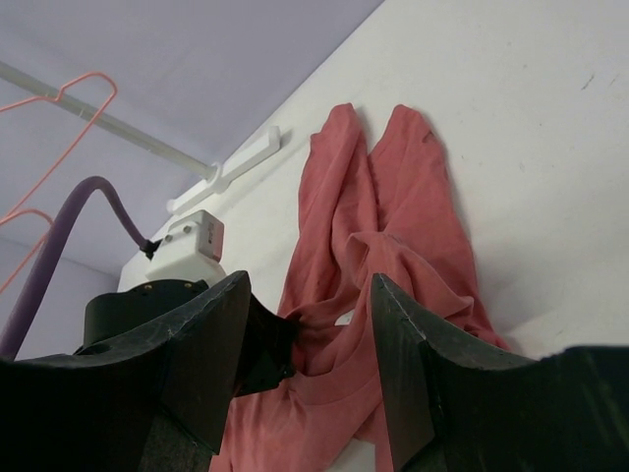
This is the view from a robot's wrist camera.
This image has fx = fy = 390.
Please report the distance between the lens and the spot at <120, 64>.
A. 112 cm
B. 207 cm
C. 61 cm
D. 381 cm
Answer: C
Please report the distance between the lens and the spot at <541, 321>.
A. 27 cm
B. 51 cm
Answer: A
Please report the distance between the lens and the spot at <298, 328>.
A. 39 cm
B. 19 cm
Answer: A
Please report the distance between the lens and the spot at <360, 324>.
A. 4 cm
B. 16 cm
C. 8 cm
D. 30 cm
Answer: D
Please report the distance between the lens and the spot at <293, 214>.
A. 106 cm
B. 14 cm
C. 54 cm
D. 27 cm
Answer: C
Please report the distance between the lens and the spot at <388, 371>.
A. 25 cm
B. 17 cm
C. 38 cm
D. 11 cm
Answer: D
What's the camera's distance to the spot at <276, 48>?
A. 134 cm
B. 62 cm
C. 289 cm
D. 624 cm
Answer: B
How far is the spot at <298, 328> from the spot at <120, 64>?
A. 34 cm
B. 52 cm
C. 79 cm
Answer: B
